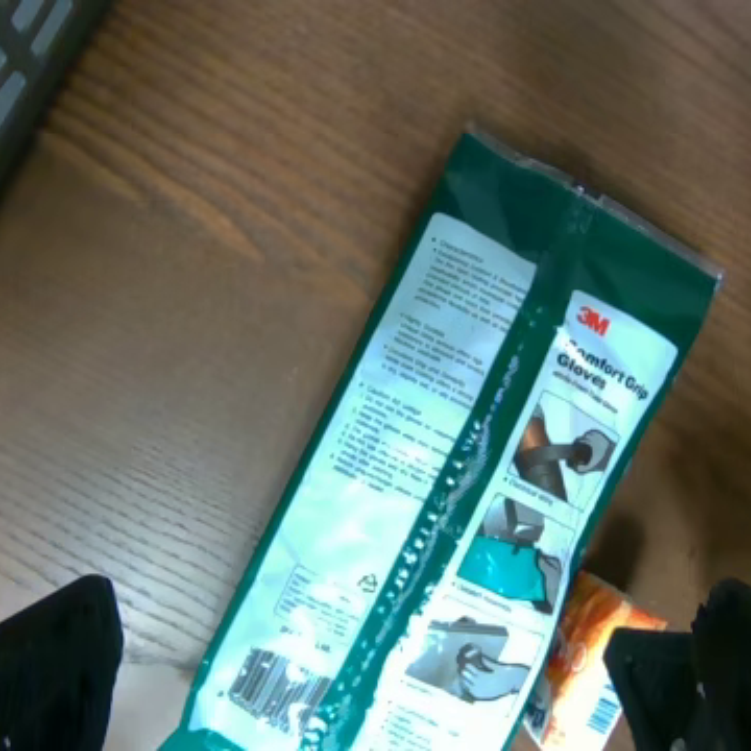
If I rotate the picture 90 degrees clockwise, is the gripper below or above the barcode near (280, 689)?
Below

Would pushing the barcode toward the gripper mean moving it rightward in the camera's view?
Yes

